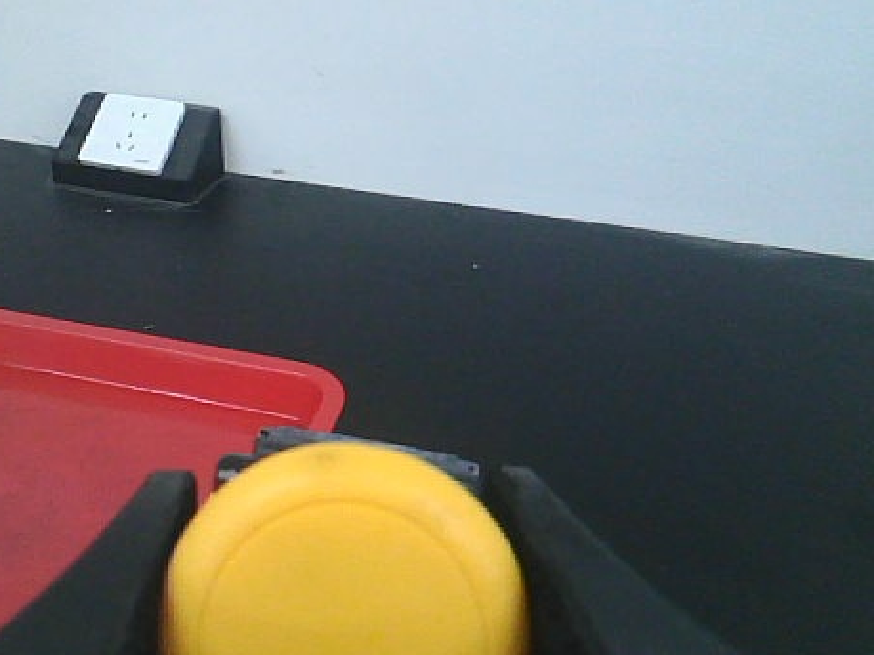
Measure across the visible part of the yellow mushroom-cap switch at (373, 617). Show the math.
True size ≈ 3.8 cm
Edges: (165, 617), (525, 617)
Size in pixels = 525 - 165 = 360 px
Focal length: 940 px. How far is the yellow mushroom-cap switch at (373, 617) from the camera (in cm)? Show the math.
Distance = focal length · true size / size in pixels = 940 · 3.8 / 360 = 9.9 cm
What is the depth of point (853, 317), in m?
0.77
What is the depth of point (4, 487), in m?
0.55
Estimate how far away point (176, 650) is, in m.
0.10
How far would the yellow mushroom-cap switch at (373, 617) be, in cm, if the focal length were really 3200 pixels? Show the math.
Distance = focal length · true size / size in pixels = 3200 · 3.8 / 360 = 33.8 cm
